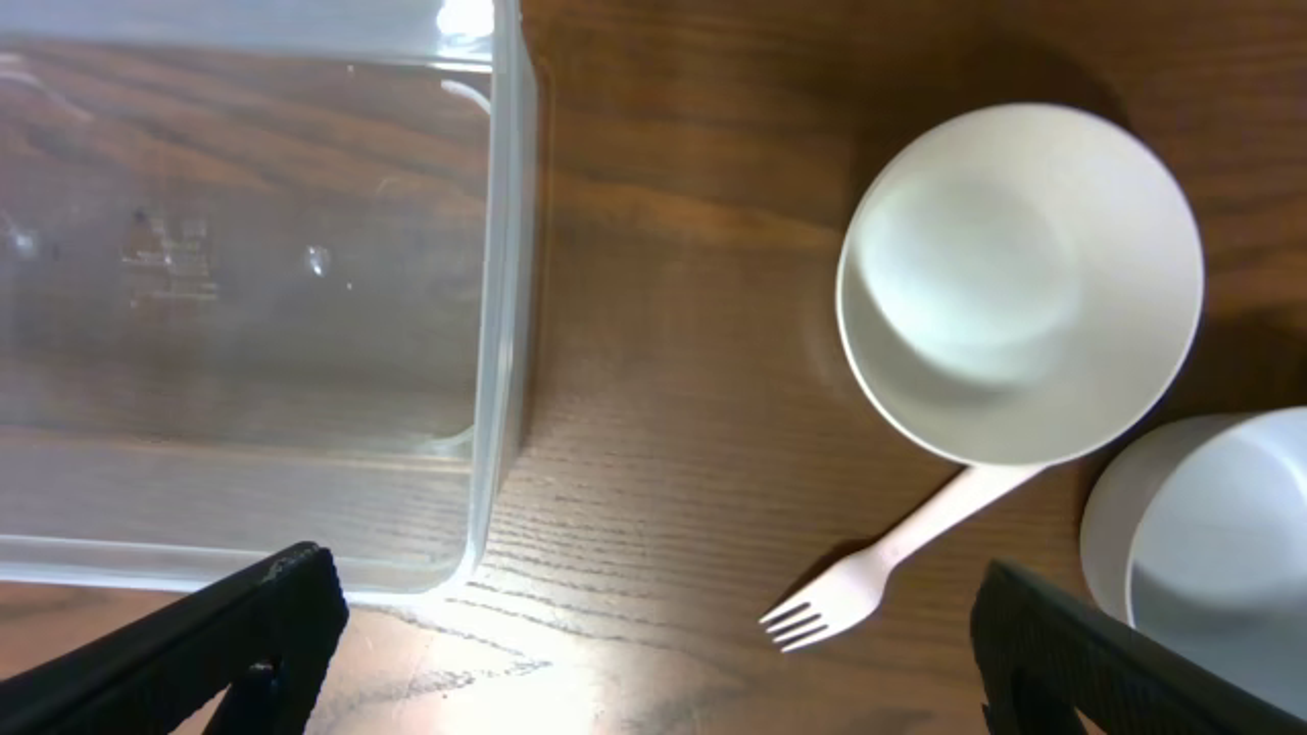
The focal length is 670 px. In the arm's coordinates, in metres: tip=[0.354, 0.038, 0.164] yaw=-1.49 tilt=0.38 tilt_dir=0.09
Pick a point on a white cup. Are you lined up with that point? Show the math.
White cup: pixel (1018, 286)
Spot straight below the gripper: (651, 429)
Offset right in the picture ≈ 0.145 m
Offset up in the picture ≈ 0.059 m
Picture right, in the arm's axes = (cos(yaw), sin(yaw)) = (cos(-1.49), sin(-1.49)) = (0.081, -0.997)
Picture up, in the arm's axes = (-sin(yaw), cos(yaw)) = (0.997, 0.081)
Move = offset right * picture right + offset up * picture up = 0.145 * (0.081, -0.997) + 0.059 * (0.997, 0.081) = (0.071, -0.140) m
Target = tip + move = (0.354, 0.038) + (0.071, -0.140) = (0.425, -0.102) m
Length of the move = sqrt(0.071^2 + (-0.140)^2) = 0.157 m
Lined up (within 0.02 m)? 0.157 >= 0.02, so no
